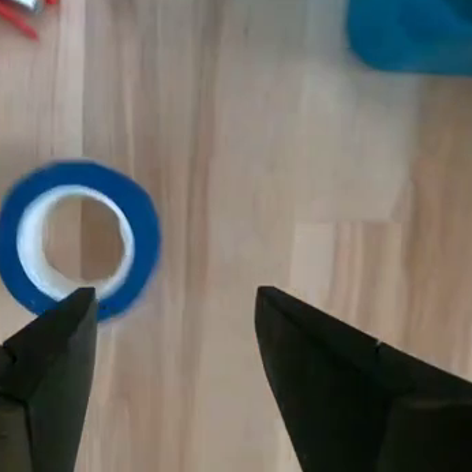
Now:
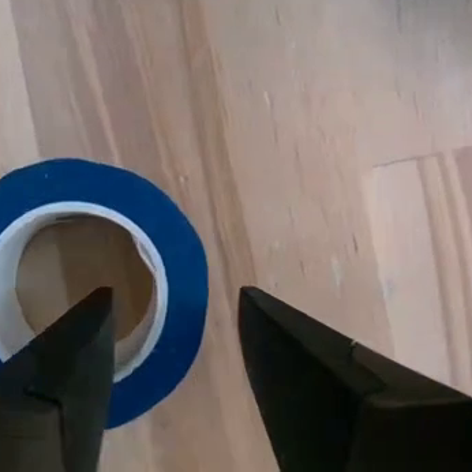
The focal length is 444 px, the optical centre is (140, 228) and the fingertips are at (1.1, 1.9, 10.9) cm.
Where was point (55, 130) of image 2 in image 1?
[96, 140]
